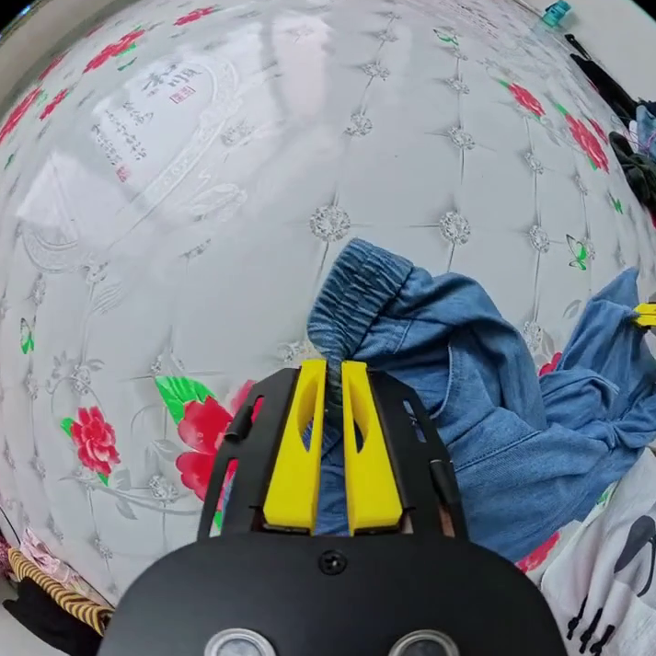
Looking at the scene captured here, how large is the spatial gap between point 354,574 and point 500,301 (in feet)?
0.803

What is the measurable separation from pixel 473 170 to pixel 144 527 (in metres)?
0.503

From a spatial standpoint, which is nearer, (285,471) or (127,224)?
(285,471)

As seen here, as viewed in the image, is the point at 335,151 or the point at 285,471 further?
the point at 335,151

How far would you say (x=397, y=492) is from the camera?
6.0 centimetres

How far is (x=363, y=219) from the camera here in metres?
0.203

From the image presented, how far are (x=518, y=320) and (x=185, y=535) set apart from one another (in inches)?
15.52

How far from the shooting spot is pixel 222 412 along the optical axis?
189 mm

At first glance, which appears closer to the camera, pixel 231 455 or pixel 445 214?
pixel 231 455

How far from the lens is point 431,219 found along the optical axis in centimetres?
20.7

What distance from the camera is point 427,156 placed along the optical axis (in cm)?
21.1

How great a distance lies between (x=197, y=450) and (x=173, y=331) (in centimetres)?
10.1

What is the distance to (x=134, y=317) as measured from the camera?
0.189 metres

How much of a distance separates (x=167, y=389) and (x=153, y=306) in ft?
0.231

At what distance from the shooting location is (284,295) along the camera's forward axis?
0.646 feet

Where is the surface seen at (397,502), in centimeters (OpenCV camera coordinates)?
(1.9, 4.7, 5.7)

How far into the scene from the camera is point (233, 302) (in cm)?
19.4

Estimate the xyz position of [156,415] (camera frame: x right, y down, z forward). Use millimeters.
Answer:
(-149, 71, 186)

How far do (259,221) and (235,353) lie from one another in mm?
108

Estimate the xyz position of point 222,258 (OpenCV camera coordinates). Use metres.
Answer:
(-0.084, -0.057, 0.195)

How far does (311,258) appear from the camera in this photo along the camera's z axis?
0.199m
